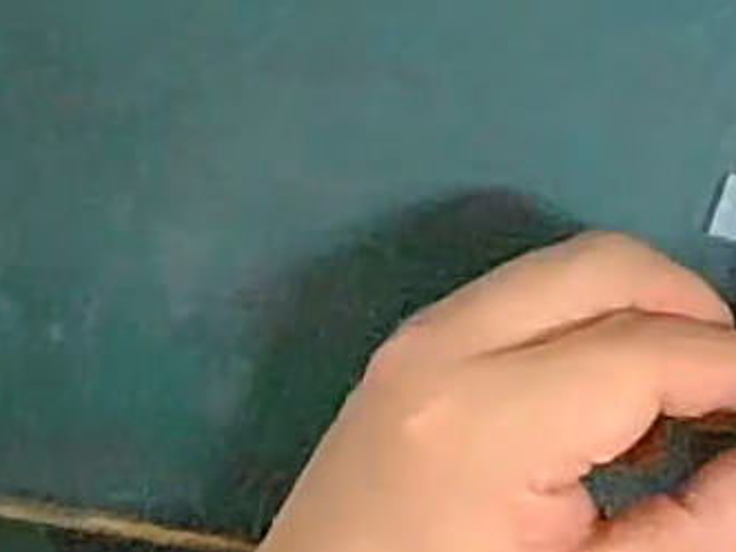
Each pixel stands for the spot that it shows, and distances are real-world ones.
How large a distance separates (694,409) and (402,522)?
0.06m

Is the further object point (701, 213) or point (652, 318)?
point (701, 213)

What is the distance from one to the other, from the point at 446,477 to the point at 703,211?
10.9cm

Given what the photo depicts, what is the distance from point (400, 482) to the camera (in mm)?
245

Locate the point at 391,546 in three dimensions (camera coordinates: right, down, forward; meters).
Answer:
(0.004, 0.052, 0.246)

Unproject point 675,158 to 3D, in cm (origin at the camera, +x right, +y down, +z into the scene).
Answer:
(7.4, -2.8, 30.7)

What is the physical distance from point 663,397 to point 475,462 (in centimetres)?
4.3

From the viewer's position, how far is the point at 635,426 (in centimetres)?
24.9

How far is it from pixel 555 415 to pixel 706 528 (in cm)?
4.0

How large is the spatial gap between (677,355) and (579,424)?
0.03 meters

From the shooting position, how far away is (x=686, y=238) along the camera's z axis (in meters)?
0.31

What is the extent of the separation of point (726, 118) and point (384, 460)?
0.402 feet

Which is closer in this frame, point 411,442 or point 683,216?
point 411,442

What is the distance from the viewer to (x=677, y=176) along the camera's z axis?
0.31m

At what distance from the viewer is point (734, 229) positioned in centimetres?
30.6

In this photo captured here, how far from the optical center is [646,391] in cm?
24.9

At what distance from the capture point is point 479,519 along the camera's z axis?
24.0 cm

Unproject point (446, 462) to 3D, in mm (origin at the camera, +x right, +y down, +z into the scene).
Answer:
(15, 35, 237)

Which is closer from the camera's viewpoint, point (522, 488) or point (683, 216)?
point (522, 488)

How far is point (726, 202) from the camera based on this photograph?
0.31 m

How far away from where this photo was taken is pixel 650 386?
250 millimetres
